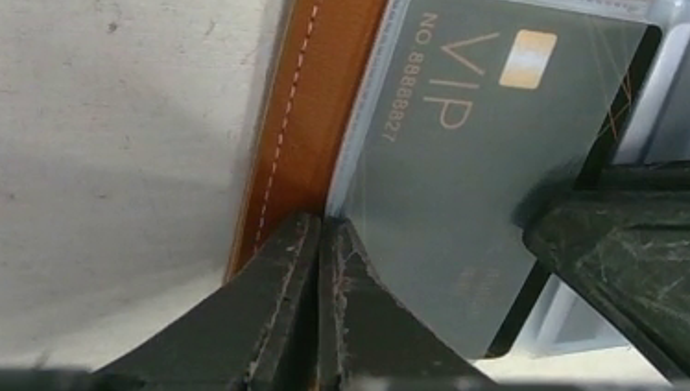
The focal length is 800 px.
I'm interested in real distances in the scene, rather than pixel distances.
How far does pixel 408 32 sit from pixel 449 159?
3.0 cm

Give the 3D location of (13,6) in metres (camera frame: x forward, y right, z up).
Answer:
(0.106, -0.045, 0.026)

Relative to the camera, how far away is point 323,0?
12.5cm

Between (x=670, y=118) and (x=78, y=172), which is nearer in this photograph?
(x=78, y=172)

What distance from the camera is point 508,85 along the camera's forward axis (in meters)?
0.15

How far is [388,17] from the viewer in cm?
12.9

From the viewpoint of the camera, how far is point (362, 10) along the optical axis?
12.8 cm

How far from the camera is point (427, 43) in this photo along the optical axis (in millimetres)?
135

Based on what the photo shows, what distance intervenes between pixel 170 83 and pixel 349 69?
3.0 cm

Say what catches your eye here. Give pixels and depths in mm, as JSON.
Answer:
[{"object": "brown cover", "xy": [292, 93], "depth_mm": 132}]

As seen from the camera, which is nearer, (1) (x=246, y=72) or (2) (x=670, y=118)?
(1) (x=246, y=72)

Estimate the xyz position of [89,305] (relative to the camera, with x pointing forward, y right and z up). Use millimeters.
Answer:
(141, -45, -19)

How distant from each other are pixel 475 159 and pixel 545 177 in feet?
0.06

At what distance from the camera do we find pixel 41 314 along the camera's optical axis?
5.42 inches

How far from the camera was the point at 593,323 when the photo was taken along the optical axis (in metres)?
0.20

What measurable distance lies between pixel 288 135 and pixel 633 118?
0.247 ft

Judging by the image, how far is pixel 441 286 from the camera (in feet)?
0.56
